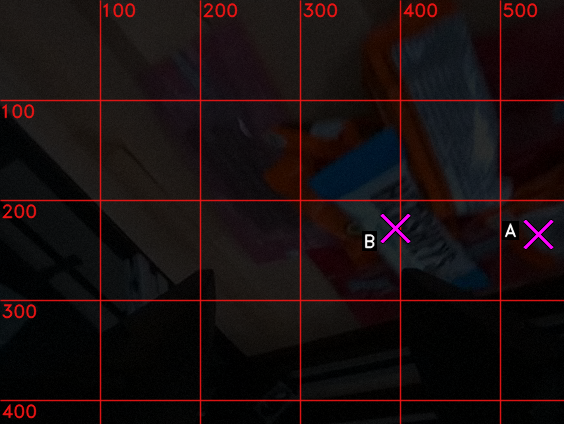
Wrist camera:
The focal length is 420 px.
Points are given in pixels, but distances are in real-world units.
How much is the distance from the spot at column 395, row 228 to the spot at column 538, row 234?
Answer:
54 millimetres.
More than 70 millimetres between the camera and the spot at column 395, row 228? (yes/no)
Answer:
Yes.
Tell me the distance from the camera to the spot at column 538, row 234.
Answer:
160 millimetres.
